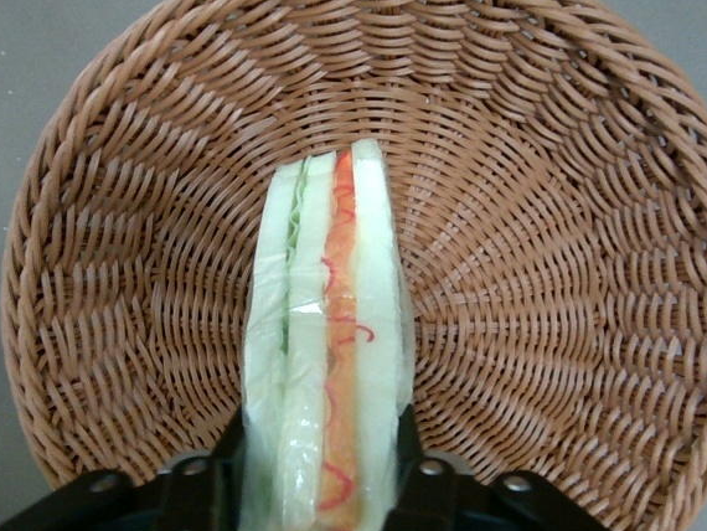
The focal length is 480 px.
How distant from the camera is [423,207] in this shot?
0.22 metres

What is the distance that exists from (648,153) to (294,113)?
14.3cm

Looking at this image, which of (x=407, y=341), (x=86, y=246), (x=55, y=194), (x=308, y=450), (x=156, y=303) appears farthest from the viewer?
(x=156, y=303)

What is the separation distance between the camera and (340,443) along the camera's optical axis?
5.28 inches

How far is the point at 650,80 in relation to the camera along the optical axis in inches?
6.62

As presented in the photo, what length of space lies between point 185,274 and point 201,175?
0.153ft

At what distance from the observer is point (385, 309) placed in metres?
0.15

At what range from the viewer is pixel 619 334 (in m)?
0.21

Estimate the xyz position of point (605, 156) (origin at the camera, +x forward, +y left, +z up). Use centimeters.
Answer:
(19.2, -10.2, 4.4)

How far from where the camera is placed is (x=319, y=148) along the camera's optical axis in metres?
0.21

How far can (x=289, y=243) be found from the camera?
0.16 m

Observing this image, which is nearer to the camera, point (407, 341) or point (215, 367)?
point (407, 341)

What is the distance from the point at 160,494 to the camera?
107 mm

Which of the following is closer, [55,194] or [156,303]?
[55,194]

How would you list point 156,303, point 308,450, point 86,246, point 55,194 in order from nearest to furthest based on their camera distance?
point 308,450, point 55,194, point 86,246, point 156,303

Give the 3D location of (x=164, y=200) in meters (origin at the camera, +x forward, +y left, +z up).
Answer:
(0.219, 0.085, 0.029)

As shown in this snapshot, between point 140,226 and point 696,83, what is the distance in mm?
262

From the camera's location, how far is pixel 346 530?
129 mm

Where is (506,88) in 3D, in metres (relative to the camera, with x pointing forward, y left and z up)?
(0.196, -0.063, 0.073)

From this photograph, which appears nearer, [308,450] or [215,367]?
[308,450]

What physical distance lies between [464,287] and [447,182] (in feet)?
0.16

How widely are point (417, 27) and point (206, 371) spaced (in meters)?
0.18

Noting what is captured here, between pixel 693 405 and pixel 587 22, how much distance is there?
0.493 feet
